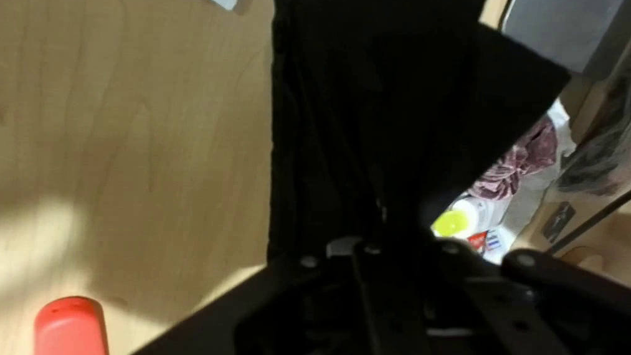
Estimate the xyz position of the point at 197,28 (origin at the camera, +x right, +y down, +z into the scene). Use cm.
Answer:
(-6.3, -7.9, 24.4)

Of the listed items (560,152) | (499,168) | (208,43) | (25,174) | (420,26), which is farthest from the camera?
(560,152)

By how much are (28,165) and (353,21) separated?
18.5 cm

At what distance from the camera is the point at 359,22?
4.94 inches

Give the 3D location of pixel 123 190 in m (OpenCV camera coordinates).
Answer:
(-0.109, 0.008, 0.257)

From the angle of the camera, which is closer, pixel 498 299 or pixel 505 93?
pixel 498 299

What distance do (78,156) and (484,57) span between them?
0.20 meters

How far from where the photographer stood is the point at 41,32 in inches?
8.05

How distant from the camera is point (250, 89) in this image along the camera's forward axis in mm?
276

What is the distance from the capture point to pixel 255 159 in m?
0.30

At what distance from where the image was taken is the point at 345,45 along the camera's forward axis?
128mm

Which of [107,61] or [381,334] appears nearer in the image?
[381,334]

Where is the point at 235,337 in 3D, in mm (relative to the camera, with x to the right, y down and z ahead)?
(-16, 33, 92)

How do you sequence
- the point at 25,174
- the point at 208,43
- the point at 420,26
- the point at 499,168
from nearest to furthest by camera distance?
the point at 420,26 → the point at 25,174 → the point at 208,43 → the point at 499,168

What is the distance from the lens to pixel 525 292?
4.13 inches

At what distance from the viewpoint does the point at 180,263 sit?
0.985 feet

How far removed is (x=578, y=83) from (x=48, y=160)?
475 millimetres

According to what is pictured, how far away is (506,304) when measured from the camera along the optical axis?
97mm

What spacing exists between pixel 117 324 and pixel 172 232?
0.07m

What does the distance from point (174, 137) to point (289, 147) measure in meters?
0.14

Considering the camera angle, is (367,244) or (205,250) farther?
(205,250)

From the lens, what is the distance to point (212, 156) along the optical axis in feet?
0.92

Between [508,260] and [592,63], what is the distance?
1.385 feet
